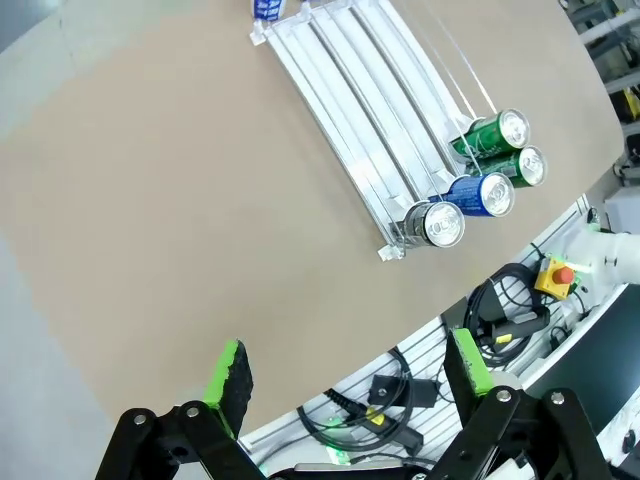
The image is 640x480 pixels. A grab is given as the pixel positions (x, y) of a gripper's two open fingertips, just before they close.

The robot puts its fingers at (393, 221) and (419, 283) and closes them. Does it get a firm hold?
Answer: No

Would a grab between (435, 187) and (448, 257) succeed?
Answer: Yes

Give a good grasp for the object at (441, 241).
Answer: [[429, 195], [431, 253]]

